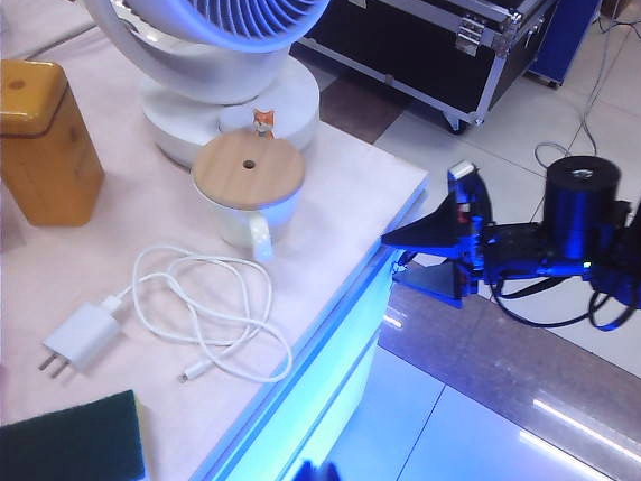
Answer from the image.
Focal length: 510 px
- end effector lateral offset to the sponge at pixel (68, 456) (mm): left: 205
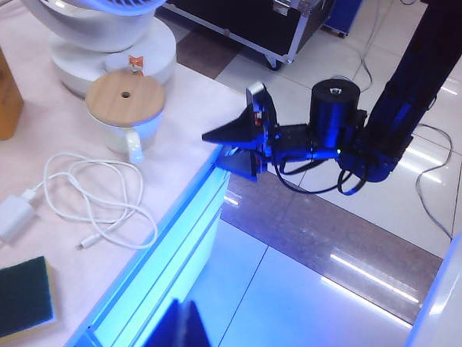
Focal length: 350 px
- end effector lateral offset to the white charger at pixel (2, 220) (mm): left: 243
